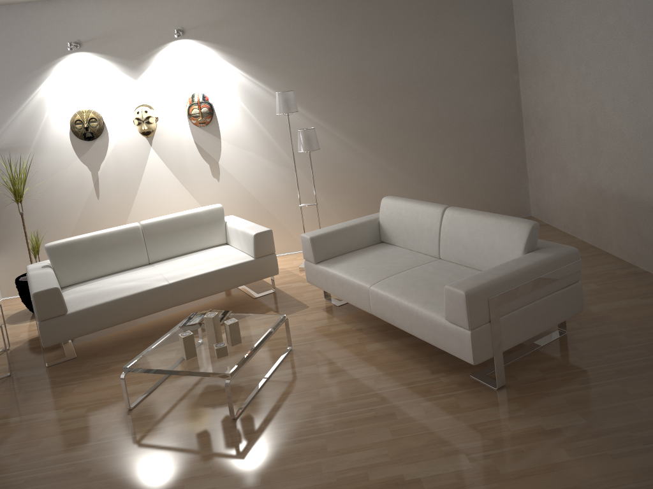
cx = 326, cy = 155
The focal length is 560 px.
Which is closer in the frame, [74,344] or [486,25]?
[74,344]

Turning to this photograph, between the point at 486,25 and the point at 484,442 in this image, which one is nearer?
the point at 484,442

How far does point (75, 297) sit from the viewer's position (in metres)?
4.06

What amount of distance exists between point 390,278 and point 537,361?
97cm

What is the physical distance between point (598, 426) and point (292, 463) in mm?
1394

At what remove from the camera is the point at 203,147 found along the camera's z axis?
18.2 feet

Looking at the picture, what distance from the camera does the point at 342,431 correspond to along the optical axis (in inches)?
107

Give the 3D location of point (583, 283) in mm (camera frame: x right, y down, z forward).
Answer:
(1880, 939, 4080)

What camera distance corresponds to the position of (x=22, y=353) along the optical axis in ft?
13.7

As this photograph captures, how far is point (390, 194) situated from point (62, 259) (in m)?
3.12

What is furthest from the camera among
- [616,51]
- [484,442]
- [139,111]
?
[139,111]

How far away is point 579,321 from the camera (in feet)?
11.6

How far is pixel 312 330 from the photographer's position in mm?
3905

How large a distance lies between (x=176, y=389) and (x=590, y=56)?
390cm

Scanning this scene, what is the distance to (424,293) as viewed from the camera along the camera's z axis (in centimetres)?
328

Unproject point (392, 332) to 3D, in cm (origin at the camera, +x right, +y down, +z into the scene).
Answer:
(44, 118, 371)

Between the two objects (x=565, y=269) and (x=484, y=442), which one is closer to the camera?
(x=484, y=442)

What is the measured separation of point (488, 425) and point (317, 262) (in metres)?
1.80

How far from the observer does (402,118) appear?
5728 millimetres

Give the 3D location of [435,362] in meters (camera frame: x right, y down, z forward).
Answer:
(0.63, 1.21, 3.26)

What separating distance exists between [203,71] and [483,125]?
2.91m

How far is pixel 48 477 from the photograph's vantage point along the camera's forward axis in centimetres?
268

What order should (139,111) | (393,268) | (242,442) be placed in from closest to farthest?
(242,442), (393,268), (139,111)
